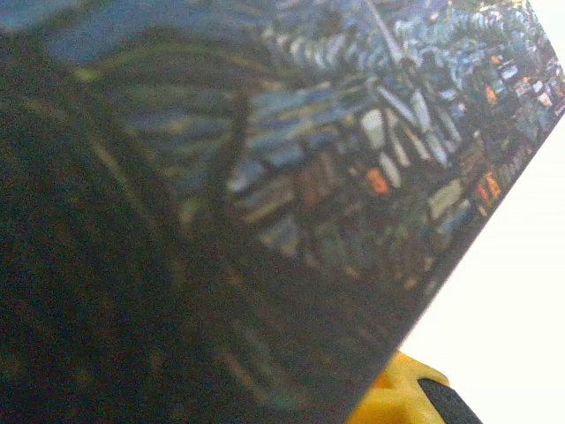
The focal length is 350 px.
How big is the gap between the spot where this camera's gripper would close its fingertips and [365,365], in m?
0.054

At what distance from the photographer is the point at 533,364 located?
0.182 metres

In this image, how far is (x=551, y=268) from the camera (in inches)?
8.72

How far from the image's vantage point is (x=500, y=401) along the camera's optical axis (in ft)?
0.524

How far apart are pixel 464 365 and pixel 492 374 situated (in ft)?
0.070

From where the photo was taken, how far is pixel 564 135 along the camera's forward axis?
11.67 inches

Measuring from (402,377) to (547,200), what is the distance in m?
0.253

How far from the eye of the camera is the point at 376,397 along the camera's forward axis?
0.188 feet

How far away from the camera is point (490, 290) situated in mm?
179

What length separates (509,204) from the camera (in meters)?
0.214

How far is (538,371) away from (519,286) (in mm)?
44

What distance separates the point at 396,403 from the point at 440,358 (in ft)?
0.352

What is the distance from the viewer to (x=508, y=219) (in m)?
0.207

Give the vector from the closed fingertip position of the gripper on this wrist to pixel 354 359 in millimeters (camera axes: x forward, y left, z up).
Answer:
(-51, -8, 17)

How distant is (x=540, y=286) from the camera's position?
0.207m

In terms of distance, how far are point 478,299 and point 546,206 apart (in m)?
0.123

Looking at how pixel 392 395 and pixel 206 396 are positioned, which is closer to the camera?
pixel 206 396

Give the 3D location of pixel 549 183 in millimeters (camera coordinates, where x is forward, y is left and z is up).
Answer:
(255, -202, 22)

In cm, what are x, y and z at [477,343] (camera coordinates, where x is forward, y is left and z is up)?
(16.2, -9.4, -6.1)

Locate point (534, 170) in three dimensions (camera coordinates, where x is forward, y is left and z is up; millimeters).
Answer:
(246, -185, 30)

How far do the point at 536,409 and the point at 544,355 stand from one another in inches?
1.23
